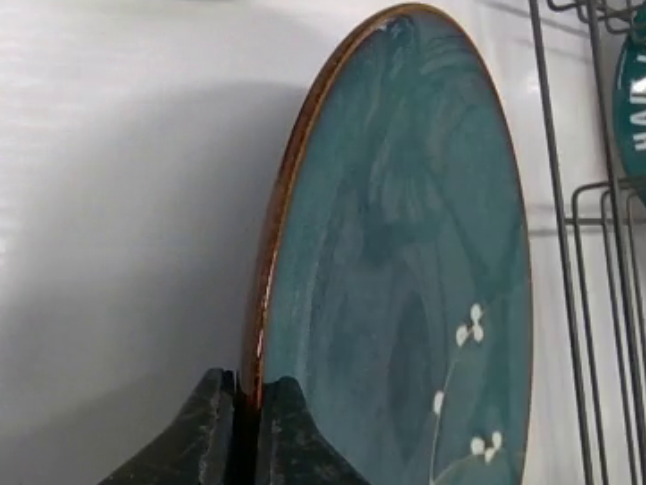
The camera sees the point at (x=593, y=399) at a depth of 35.3 centimeters.
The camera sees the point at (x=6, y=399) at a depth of 16.0 centimeters.
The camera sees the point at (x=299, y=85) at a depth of 24.7 centimeters.
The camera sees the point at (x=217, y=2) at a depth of 22.7 centimeters.
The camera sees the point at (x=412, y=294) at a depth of 23.8 centimeters.
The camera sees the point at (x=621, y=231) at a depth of 36.3 centimeters.
